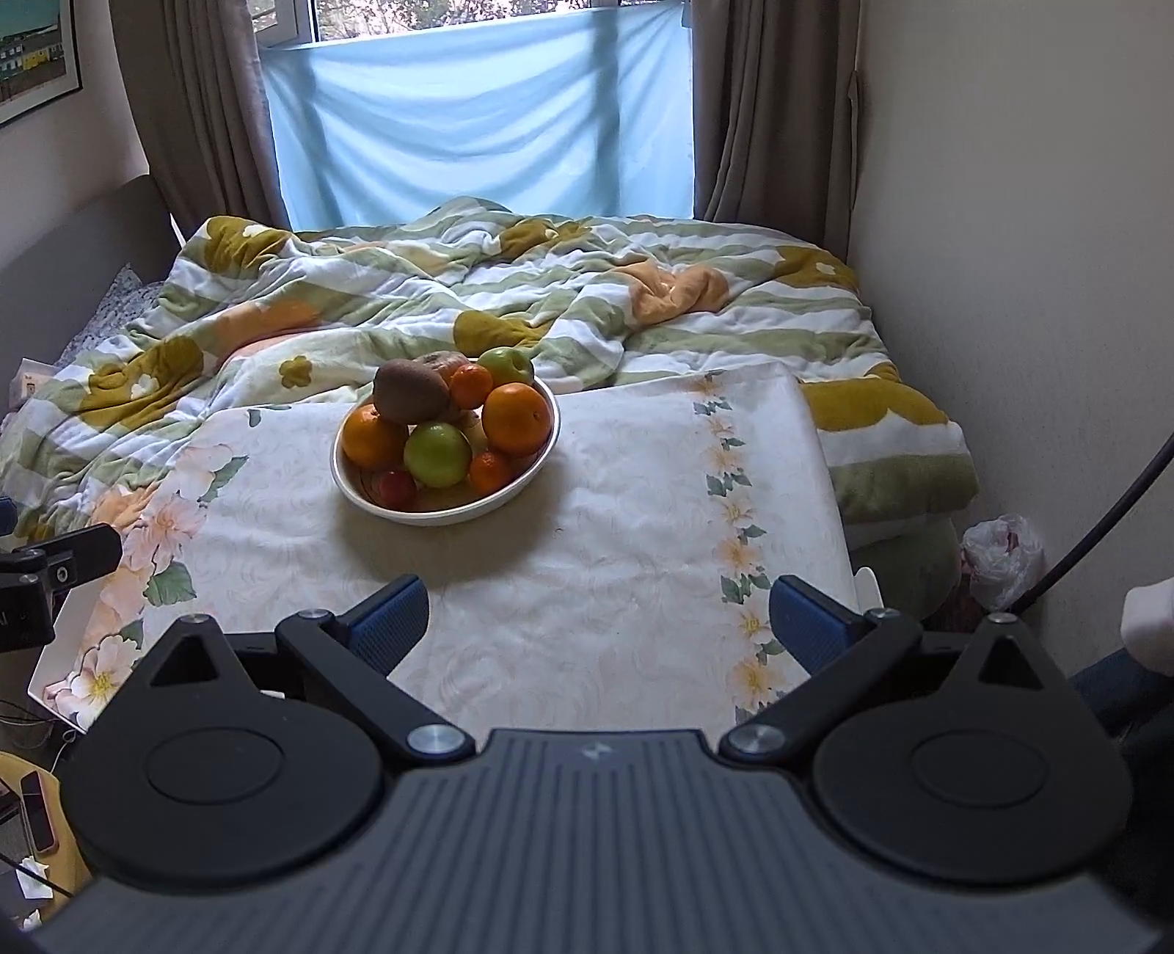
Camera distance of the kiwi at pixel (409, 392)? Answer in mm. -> 405
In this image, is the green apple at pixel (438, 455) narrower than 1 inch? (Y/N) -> N
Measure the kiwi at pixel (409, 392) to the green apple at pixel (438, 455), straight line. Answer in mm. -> 55
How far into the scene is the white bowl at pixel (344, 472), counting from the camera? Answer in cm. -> 41
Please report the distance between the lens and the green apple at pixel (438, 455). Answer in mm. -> 402
